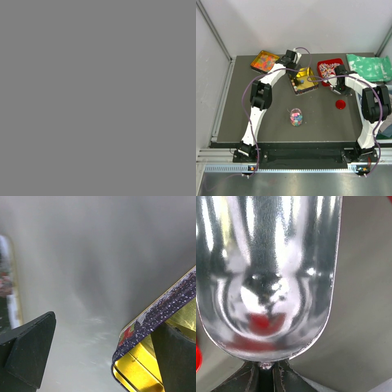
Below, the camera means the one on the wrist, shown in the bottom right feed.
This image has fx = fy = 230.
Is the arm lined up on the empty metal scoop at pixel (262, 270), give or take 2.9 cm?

no

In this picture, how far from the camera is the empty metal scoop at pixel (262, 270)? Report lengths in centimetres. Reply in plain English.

The empty metal scoop at pixel (262, 270) has a depth from the camera of 9.9 cm.

